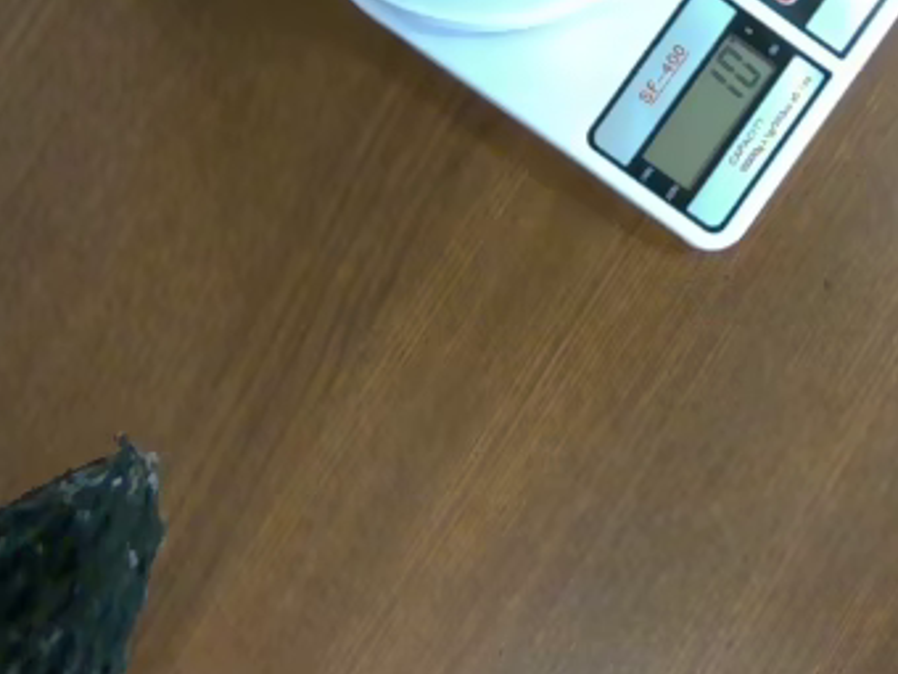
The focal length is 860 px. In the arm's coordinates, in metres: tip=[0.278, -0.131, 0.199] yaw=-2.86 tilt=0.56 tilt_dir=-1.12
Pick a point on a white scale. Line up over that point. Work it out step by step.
White scale: at (666, 35)
Spot straight below the gripper: (631, 364)
Error right in the image ~ 0.012 m
Error up in the image ~ 0.111 m
Image right, in the arm's axes = (cos(yaw), sin(yaw)) = (cos(-2.86), sin(-2.86)) = (-0.961, -0.278)
Image up, in the arm's axes = (-sin(yaw), cos(yaw)) = (0.278, -0.961)
Move = error right * image right + error up * image up = 0.012 * (-0.961, -0.278) + 0.111 * (0.278, -0.961) = (0.019, -0.110) m
Target = tip + move = (0.278, -0.131) + (0.019, -0.110) = (0.297, -0.241) m
Length of the move = sqrt(0.019**2 + (-0.110)**2) = 0.112 m
Lined up already (within 0.02 m)? 0.112 >= 0.02, so no
